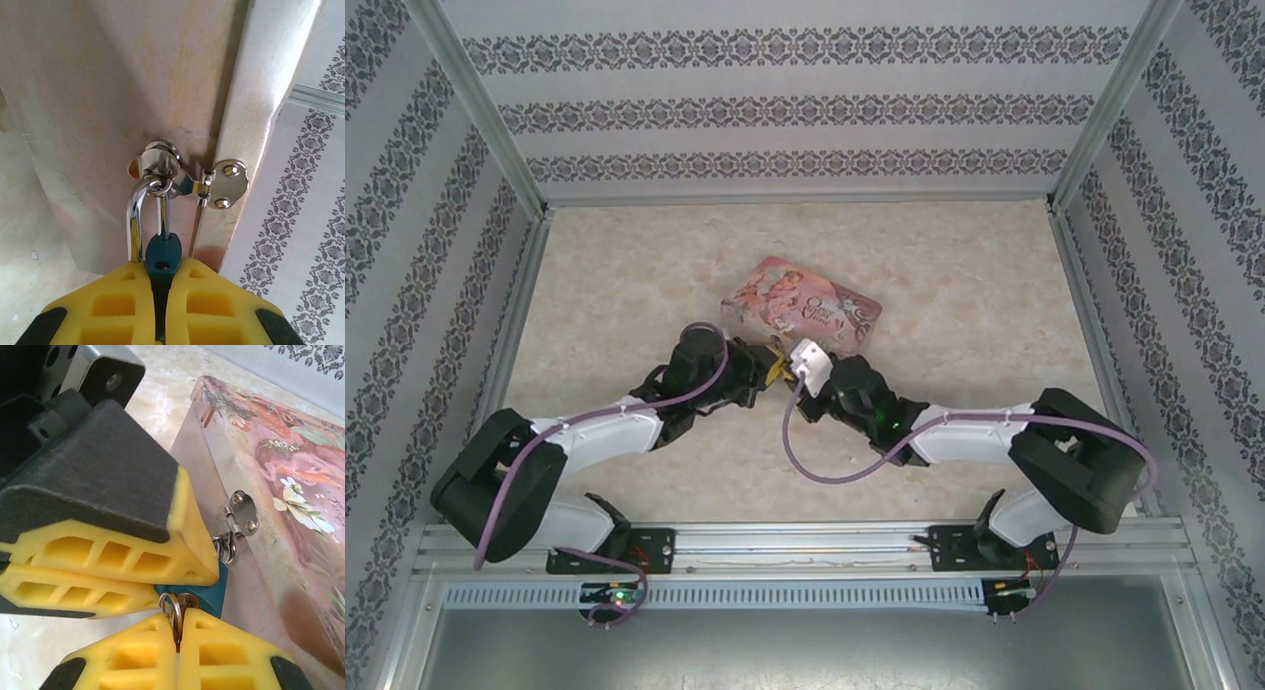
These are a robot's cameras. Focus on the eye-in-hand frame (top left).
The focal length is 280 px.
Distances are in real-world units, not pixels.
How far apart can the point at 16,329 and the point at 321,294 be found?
64.9 cm

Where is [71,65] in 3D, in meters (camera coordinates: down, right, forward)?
(-0.032, -0.030, 0.082)

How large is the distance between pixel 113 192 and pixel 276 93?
76 millimetres

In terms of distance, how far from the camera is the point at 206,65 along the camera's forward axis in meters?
0.069

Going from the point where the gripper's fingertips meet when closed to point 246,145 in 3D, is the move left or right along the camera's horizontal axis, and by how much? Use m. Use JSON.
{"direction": "right", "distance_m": 0.024}

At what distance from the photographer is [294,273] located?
0.671 meters

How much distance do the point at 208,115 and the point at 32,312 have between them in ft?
0.790

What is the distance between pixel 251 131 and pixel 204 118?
0.013 meters

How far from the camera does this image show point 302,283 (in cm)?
66.1

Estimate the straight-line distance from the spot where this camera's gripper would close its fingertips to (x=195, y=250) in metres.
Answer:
0.028

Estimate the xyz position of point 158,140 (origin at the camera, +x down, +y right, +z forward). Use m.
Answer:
(-0.010, -0.004, 0.087)

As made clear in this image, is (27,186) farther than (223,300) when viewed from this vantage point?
Yes

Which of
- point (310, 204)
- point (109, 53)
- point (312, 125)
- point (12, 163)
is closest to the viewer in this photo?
point (109, 53)

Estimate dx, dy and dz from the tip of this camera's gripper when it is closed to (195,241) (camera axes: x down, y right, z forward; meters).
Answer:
(-0.007, 0.013, 0.021)

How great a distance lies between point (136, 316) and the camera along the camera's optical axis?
0.060 meters

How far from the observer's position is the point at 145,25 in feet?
0.219

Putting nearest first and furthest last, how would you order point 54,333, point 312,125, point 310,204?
point 54,333 < point 310,204 < point 312,125

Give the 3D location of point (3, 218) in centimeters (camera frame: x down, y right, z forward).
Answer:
(2.8, -10.3, 16.6)

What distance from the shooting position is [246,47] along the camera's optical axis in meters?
0.062

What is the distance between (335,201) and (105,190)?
2.360 ft

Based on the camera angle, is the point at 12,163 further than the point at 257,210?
No

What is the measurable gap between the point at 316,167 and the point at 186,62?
2.467ft

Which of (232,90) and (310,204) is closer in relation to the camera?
(232,90)

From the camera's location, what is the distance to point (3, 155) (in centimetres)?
15.0

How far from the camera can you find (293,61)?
0.203 ft

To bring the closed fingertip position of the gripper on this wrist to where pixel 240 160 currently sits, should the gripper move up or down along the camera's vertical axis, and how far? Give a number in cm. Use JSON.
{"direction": "up", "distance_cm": 3.9}

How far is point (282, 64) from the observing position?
0.063 m
